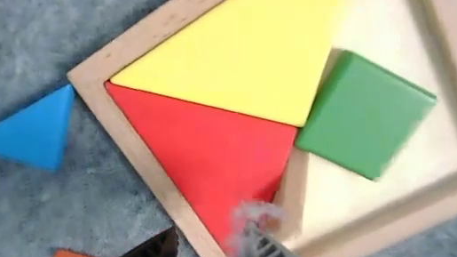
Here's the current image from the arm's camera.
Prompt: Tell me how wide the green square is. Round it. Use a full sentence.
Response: Side to side, the width of the green square is about 3 centimetres.

